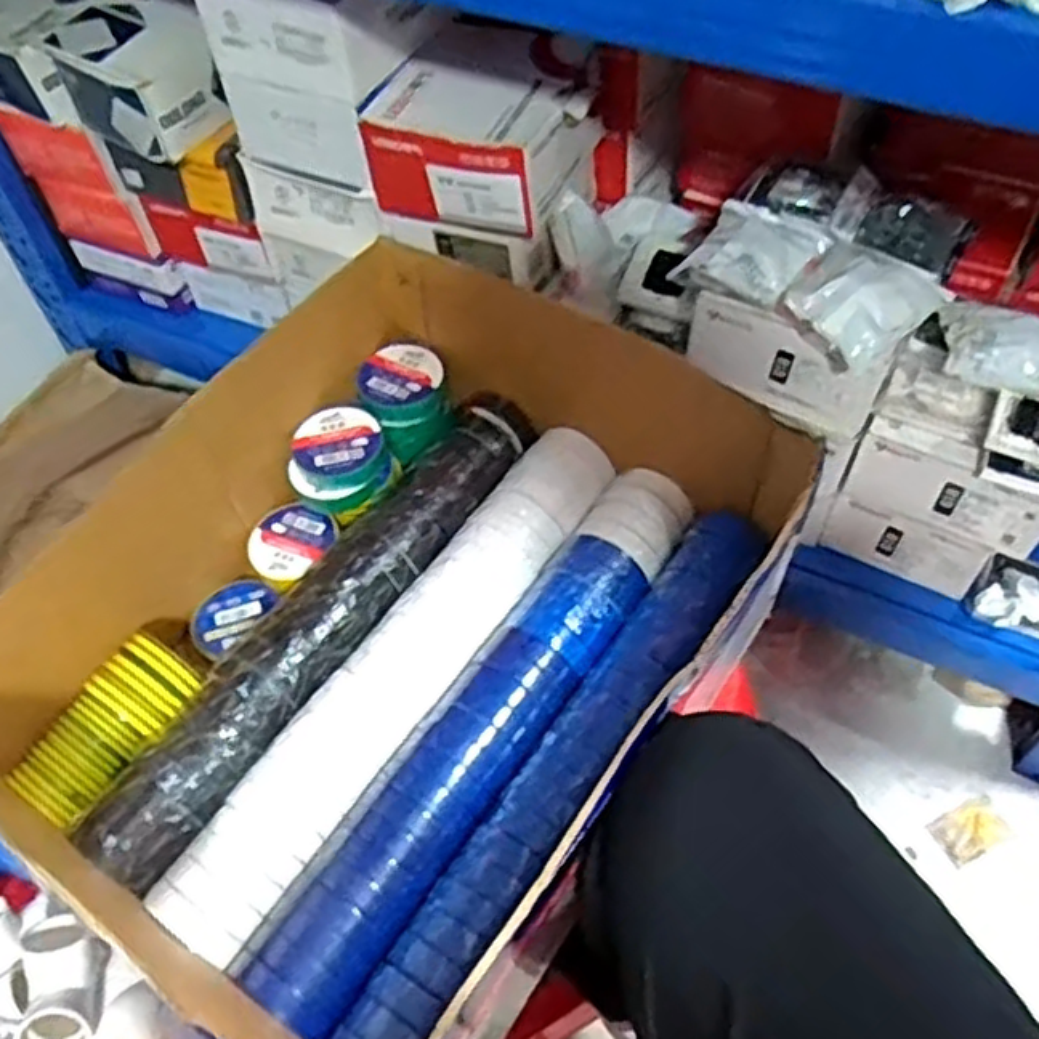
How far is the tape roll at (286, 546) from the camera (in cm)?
72.9
